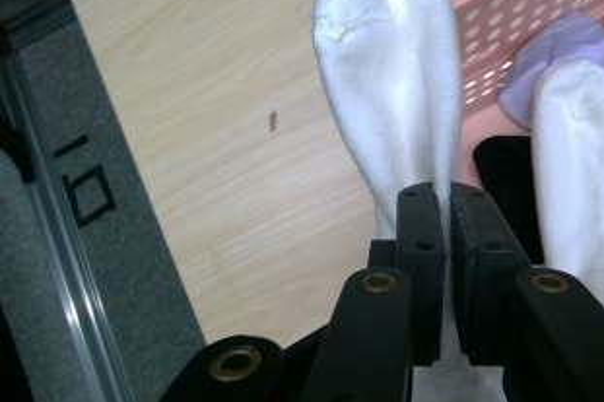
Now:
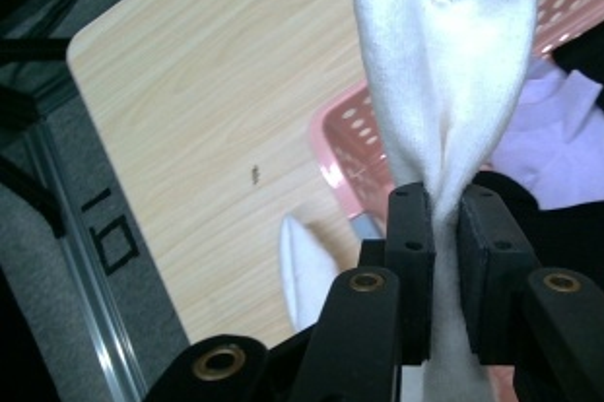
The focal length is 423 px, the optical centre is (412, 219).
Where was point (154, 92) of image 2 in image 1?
[163, 19]
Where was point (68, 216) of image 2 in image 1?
[39, 161]
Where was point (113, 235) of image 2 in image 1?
[88, 186]
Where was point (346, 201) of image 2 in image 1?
hidden
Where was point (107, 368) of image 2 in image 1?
[74, 323]
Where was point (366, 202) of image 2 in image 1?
hidden
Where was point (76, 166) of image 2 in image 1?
[51, 108]
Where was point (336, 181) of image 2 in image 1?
hidden
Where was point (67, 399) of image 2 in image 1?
[27, 353]
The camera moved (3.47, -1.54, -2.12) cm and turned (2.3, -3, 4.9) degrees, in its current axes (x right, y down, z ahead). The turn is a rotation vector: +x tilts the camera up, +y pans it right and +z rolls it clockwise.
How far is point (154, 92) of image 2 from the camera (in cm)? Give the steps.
Same point in image 1: (163, 19)
Lens distortion: small
Corrected for the turn = (163, 19) rotated by (-2.3, 3, -4.9) degrees = (181, 65)
Disparity in x = 181 - 154 = 27 px
Pixels from centre = 181 - 412 = -231 px
Depth = (focal length × move right - pixels from centre × move ahead) / disparity = (423 × 3.47 - (-231) × (-2.12)) / 27 = (1467.81 - 489.72) / 27 = 978.09 / 27 = 36.2 cm
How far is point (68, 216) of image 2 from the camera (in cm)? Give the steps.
Same point in image 1: (39, 161)
Lens distortion: small
Corrected for the turn = (39, 161) rotated by (-2.3, 3, -4.9) degrees = (75, 210)
Disparity in x = 75 - 68 = 7 px, too small to triangulate
Depth by eye ≈ 112.1 cm
